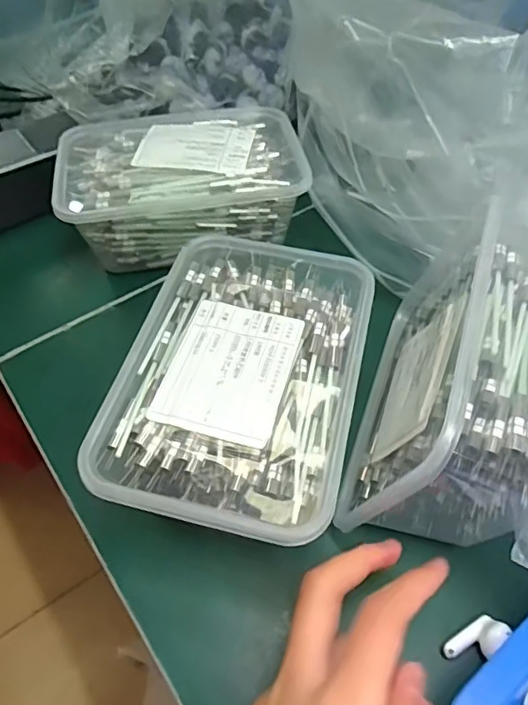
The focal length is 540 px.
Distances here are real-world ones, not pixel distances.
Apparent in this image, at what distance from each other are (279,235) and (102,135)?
0.499ft

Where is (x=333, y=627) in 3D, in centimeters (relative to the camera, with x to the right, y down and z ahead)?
(2.8, 11.0, 21.5)

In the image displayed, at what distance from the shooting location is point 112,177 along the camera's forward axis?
0.363m

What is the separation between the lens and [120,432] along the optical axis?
0.834 feet

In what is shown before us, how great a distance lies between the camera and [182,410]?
25.6cm

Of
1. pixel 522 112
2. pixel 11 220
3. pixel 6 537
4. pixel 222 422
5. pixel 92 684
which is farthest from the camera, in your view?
pixel 6 537

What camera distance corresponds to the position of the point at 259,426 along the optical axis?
9.90 inches

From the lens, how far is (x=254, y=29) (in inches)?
18.84

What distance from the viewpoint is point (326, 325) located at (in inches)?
11.54

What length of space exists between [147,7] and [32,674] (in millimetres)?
959

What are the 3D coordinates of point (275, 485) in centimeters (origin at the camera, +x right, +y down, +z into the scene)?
(0.5, 6.0, 24.3)

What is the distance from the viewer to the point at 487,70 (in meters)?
0.302

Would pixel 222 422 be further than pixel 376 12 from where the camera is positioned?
No

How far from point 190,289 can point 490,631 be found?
0.228 m

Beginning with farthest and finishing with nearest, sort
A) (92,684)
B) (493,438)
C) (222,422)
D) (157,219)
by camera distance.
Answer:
(92,684)
(157,219)
(222,422)
(493,438)

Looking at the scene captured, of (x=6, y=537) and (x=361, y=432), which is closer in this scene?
(x=361, y=432)

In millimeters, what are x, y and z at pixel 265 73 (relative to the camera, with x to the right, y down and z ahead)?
(1, -233, 449)

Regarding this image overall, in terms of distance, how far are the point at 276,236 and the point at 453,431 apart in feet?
0.816

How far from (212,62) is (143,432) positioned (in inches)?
14.13

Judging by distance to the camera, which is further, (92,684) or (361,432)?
(92,684)

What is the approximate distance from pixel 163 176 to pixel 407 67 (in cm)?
16.7

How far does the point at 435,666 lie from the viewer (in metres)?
0.249

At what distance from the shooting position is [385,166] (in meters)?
0.360
